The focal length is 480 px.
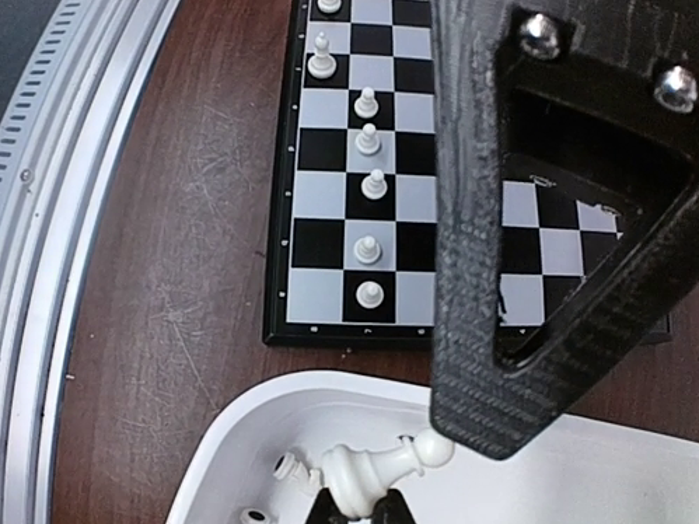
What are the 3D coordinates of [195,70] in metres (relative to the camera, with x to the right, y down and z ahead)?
(-0.118, -0.145, 0.330)

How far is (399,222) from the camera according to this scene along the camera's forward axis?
0.957 ft

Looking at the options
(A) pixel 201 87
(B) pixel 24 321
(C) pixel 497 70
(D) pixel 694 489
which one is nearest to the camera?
(C) pixel 497 70

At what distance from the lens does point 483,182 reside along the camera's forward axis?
0.065m

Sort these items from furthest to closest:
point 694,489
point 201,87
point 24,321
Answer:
point 201,87, point 24,321, point 694,489

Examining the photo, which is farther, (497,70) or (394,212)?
(394,212)

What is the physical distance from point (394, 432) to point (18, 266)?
0.933ft

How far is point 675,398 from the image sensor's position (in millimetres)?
288

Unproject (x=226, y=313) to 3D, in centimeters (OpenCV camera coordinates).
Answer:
(-7.7, 3.2, 29.0)

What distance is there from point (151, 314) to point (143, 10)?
0.850ft

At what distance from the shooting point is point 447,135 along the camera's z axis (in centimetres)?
6.6

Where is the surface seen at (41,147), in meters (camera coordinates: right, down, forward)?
(-0.238, -0.087, 0.307)

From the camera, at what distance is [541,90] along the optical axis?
6.6 centimetres

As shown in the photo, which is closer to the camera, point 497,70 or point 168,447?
point 497,70

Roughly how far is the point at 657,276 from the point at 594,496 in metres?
0.292

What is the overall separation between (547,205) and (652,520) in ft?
0.808

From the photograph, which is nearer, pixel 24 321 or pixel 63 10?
pixel 24 321

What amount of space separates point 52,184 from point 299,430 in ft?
0.816

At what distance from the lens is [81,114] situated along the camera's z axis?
1.039ft

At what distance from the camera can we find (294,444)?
0.269 meters

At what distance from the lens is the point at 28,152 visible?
1.003 ft

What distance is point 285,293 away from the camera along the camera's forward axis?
279 mm

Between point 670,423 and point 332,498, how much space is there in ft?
1.058
